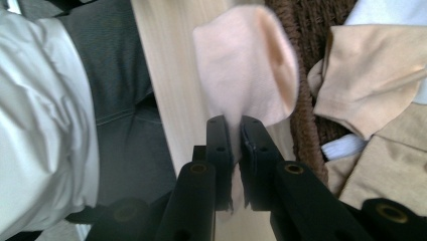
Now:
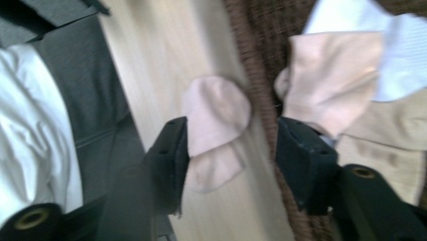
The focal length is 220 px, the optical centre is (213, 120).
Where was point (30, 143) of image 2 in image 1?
[54, 116]
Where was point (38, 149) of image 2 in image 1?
[61, 122]
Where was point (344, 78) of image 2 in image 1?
[386, 76]
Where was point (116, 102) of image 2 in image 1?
[137, 83]
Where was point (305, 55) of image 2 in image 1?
[345, 48]
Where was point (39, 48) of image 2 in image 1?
[66, 23]
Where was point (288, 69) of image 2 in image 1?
[324, 62]
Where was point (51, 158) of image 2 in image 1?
[73, 132]
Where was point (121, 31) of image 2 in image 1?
[150, 10]
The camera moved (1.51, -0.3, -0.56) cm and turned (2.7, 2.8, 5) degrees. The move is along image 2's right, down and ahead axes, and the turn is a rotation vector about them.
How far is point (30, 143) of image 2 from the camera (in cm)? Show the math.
Same point in image 1: (54, 116)
Lens distortion: small
Without the rotation = (54, 116) rotated by (-2.7, -2.8, -5) degrees = (37, 141)
Shift in x = 37 - 30 = 7 px, too small to triangulate
Estimated depth ≈ 30.2 cm
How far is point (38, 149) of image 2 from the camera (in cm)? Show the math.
Same point in image 1: (61, 122)
Lens distortion: small
Without the rotation = (61, 122) rotated by (-2.7, -2.8, -5) degrees = (45, 147)
Shift in x = 45 - 38 = 7 px, too small to triangulate
Estimated depth ≈ 31.0 cm
